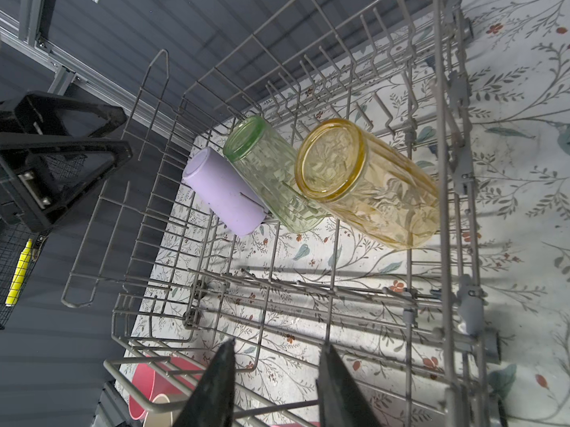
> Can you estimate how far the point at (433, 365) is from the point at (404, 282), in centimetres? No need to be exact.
~8 centimetres
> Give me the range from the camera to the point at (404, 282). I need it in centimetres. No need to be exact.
~30 centimetres
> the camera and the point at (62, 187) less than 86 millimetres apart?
no
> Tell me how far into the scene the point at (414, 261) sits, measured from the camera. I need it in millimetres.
~301 millimetres
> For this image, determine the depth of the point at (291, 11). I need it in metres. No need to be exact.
~0.48 metres
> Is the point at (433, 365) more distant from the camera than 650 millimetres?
no
